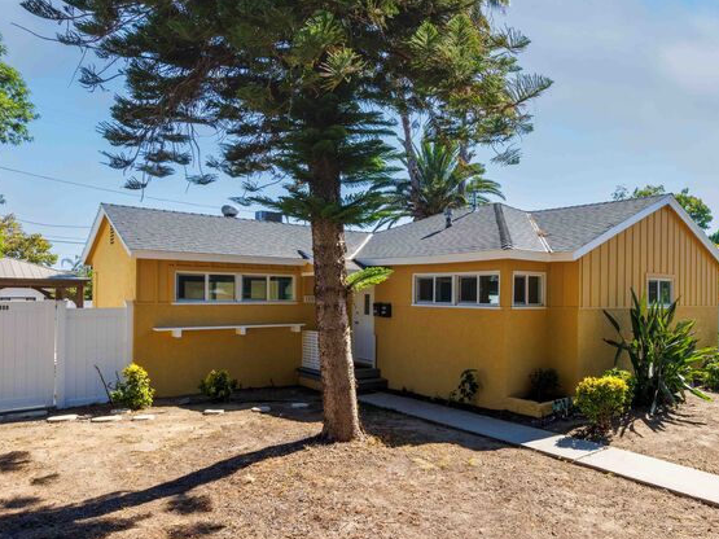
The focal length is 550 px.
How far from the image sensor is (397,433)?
8722mm

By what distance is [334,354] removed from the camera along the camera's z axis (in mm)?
7880

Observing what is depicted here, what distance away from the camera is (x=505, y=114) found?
701 cm

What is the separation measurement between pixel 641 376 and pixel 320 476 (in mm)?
6549

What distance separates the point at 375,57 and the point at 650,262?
7794 millimetres

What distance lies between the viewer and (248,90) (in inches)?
244

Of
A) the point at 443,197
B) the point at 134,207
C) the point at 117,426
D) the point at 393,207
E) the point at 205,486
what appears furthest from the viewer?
the point at 443,197

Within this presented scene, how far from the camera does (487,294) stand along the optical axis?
10.4 metres

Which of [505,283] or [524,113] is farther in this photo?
[505,283]

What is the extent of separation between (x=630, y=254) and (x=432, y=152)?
52.8 feet

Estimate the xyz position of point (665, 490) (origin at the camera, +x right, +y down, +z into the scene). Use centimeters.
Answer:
(367, 265, 587)

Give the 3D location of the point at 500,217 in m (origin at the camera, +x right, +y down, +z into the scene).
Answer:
(3.06, -1.09, 11.26)

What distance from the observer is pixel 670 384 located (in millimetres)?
9610

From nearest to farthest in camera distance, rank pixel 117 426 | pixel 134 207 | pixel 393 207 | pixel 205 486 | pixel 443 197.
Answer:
pixel 205 486 → pixel 393 207 → pixel 117 426 → pixel 134 207 → pixel 443 197

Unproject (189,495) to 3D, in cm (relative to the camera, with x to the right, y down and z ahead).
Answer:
(-177, 251, 639)

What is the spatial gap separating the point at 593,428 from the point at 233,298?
8.50 m

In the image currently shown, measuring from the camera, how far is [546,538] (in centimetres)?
484

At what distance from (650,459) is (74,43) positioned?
8.95m

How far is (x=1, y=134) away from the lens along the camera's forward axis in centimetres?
2571

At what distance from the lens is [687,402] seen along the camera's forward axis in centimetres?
1006

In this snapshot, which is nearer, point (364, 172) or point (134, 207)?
point (364, 172)

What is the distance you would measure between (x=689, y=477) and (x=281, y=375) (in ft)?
31.3

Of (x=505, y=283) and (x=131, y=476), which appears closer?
(x=131, y=476)
